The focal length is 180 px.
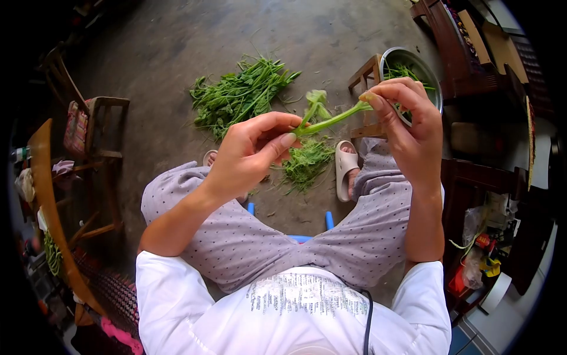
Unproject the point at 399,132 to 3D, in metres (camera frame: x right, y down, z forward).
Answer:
(0.108, -0.043, 0.144)

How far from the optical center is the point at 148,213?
0.890ft

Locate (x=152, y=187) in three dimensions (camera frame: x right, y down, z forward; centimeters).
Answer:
(-26.4, 1.8, 29.0)

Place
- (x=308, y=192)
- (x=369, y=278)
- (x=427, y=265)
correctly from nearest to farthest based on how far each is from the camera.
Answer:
(x=427, y=265), (x=369, y=278), (x=308, y=192)

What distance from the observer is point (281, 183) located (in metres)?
0.770

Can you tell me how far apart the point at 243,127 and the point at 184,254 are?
0.297 m

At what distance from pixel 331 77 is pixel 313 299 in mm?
796

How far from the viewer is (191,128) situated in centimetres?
69.2

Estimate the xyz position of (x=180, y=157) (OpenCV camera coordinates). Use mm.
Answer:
(-466, -89, 705)

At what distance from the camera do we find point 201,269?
0.339 m

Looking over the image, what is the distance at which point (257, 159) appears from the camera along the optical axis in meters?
0.182

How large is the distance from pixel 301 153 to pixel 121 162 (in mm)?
967

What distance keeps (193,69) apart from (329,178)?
0.786 meters

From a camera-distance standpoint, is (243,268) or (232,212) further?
(232,212)

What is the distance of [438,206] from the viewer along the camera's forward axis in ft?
0.542

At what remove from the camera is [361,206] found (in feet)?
1.406

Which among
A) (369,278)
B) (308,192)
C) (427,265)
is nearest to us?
(427,265)

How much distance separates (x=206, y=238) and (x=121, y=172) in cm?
84.4

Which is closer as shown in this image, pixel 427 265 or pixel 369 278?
pixel 427 265

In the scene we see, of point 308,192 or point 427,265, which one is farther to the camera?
point 308,192

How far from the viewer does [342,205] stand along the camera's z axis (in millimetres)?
817

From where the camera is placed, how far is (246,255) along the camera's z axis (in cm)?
39.0

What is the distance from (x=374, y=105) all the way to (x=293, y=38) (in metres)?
0.762
